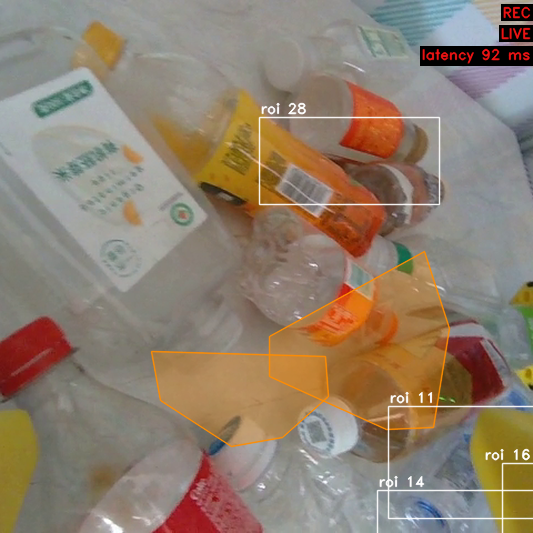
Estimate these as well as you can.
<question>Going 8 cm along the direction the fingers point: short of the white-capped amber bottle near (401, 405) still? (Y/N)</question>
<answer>Y</answer>
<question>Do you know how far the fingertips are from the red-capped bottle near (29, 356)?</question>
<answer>10 cm</answer>
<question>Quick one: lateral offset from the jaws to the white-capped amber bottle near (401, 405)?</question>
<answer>right: 9 cm</answer>
